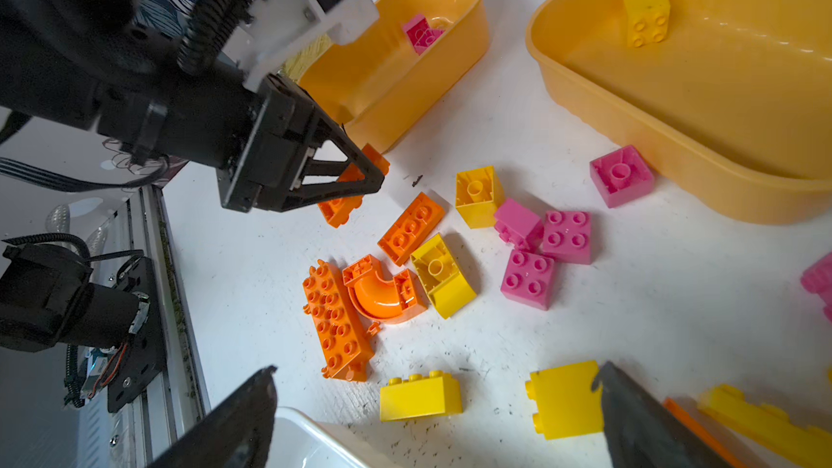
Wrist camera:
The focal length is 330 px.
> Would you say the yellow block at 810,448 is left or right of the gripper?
The answer is right.
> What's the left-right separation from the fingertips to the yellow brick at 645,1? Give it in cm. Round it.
For the yellow brick at 645,1: 19 cm right.
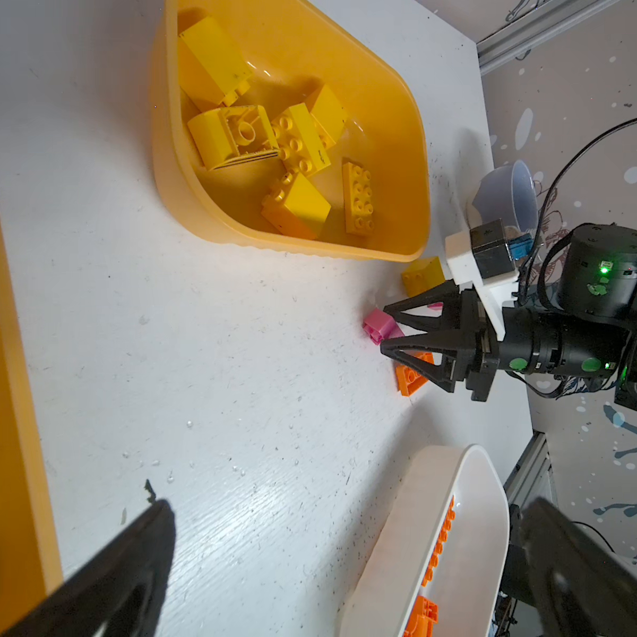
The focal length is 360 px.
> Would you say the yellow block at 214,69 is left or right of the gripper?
The answer is left.
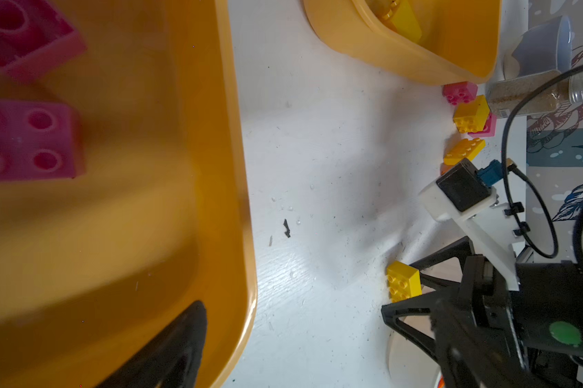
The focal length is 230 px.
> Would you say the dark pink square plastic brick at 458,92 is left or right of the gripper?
The answer is right.
